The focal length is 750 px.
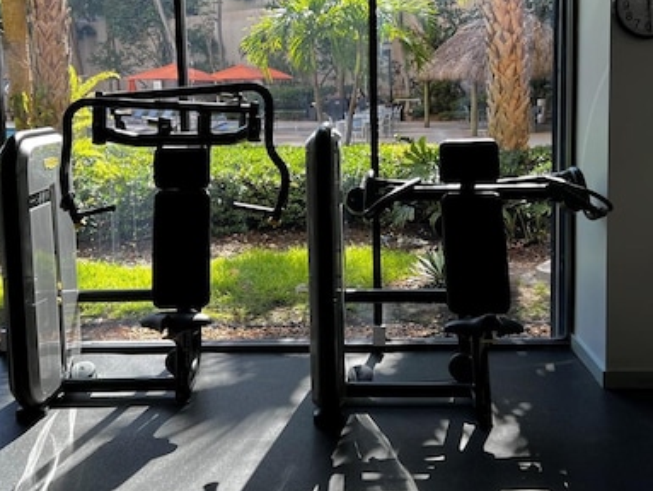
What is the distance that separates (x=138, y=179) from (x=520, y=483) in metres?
3.18

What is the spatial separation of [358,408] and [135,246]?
2.07 m

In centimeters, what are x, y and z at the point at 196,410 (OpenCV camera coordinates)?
(-74, 93, 433)

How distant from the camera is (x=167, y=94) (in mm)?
3850

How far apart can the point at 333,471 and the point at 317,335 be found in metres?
0.69

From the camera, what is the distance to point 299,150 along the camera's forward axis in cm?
521

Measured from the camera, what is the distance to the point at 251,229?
5263 mm

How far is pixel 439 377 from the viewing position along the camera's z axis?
4.79m

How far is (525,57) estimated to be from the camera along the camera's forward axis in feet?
16.3

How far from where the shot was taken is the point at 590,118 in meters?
4.60

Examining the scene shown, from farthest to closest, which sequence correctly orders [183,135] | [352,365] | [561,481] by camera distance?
[352,365] > [183,135] > [561,481]

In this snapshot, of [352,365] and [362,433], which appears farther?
[352,365]

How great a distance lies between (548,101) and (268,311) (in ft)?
7.95

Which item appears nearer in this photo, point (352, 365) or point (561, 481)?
point (561, 481)

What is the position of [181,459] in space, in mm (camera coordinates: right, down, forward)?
(-717, 1049, 3757)

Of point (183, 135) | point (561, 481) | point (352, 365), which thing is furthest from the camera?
point (352, 365)

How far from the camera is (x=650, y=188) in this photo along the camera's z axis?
4327mm

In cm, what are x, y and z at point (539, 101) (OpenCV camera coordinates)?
(144, -98, 503)

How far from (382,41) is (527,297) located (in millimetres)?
2039

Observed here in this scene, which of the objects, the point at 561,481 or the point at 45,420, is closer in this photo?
the point at 561,481

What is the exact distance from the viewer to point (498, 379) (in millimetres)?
4703

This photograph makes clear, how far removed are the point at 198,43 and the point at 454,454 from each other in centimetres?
309

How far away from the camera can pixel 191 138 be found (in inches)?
163
